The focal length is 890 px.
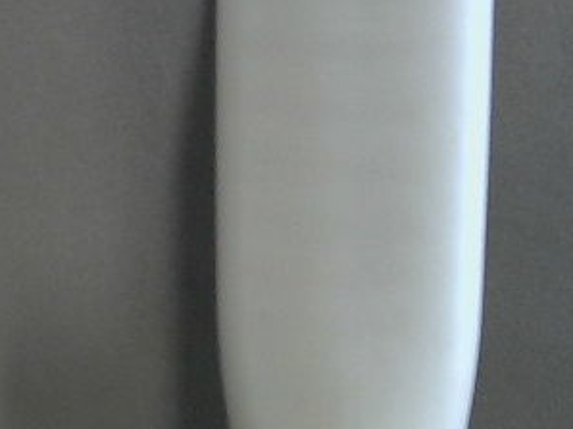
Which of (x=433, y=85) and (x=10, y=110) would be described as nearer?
(x=433, y=85)

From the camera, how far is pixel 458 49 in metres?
0.155

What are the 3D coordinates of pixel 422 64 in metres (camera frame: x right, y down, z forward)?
(0.023, -0.025, 0.151)

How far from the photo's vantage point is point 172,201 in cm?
20.9

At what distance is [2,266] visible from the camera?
0.206 m

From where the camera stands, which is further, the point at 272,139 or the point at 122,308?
the point at 122,308

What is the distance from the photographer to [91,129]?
0.209m

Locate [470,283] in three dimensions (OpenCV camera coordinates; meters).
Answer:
(0.031, 0.012, 0.153)

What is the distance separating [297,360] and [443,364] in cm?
2.4

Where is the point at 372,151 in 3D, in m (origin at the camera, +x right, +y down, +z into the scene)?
(0.014, -0.010, 0.147)

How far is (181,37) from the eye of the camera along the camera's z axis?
0.694ft

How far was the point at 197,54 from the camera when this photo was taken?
212 millimetres

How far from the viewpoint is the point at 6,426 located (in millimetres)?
203

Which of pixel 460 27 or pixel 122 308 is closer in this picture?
pixel 460 27

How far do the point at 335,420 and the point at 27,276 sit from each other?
0.316ft

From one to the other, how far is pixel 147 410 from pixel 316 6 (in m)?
0.104

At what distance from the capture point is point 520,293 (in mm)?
211

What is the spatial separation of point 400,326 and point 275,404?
0.024 meters

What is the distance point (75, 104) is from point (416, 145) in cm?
9.4

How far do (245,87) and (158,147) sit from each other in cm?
6.0

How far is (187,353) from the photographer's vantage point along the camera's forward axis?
0.206 m
